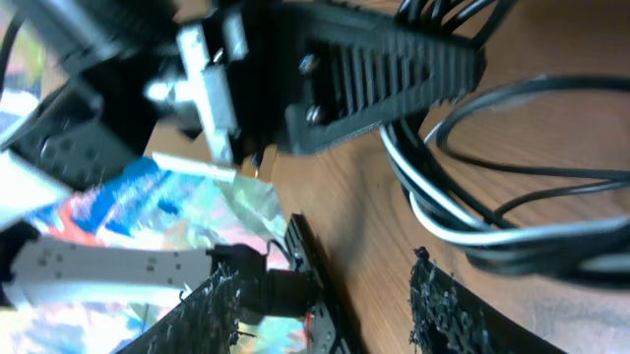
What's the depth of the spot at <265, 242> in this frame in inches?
41.9 inches.
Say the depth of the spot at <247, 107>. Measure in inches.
5.0 inches.
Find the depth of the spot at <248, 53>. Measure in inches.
4.6 inches.
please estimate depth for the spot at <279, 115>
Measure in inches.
5.3 inches.
